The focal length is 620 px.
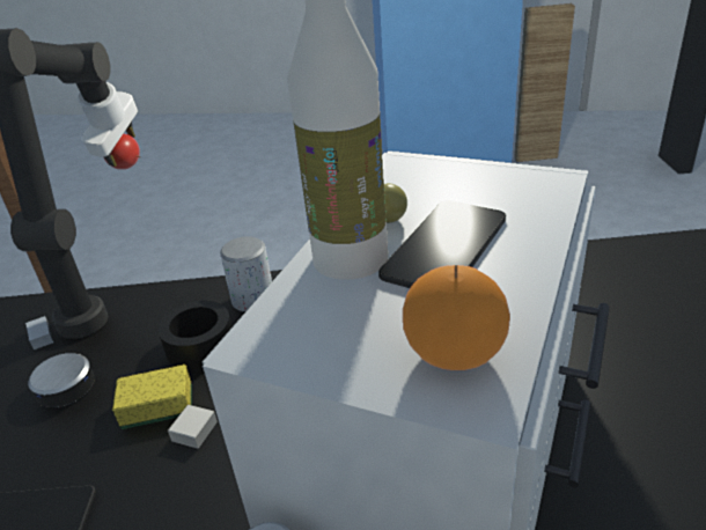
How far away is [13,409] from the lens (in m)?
0.90

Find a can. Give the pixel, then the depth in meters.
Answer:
(61, 380), 0.893 meters

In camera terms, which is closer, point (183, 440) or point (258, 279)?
point (183, 440)

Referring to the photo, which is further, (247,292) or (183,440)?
(247,292)

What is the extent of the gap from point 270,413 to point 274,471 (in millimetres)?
79

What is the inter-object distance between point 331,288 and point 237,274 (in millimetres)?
449

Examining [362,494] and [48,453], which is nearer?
[362,494]

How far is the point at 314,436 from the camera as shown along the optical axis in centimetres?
49.9

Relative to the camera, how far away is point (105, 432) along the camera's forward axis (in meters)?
0.85

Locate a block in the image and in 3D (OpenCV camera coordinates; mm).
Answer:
(39, 332), at (-514, 111, 1016)

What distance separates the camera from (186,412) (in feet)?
2.75

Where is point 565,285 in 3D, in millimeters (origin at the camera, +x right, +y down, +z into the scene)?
(197, 19, 576)

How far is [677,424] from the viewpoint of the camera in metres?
0.78

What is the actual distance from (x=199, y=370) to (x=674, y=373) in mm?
681

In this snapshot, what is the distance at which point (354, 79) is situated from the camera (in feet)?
1.61

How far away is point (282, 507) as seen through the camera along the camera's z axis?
0.58 m

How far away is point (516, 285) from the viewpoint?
56.4cm

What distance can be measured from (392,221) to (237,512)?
1.274 ft

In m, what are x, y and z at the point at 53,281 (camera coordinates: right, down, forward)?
(-0.473, 0.027, 0.978)
